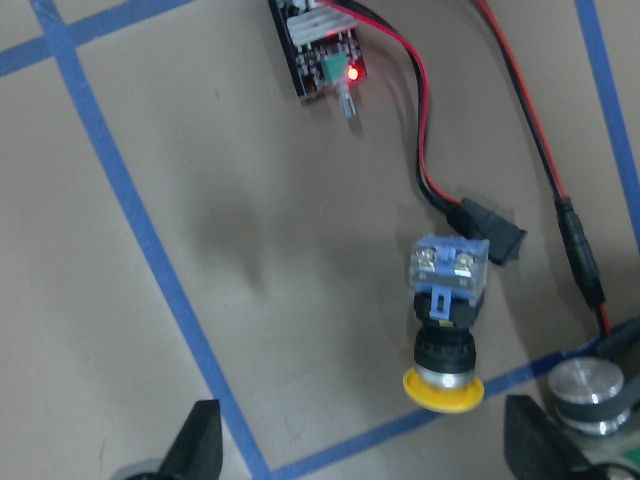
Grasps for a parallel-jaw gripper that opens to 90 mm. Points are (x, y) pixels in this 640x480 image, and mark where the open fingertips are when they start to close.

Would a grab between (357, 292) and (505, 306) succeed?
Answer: Yes

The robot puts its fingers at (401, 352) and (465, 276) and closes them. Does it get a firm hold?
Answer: No

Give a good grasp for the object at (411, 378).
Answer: [[383, 316], [481, 312]]

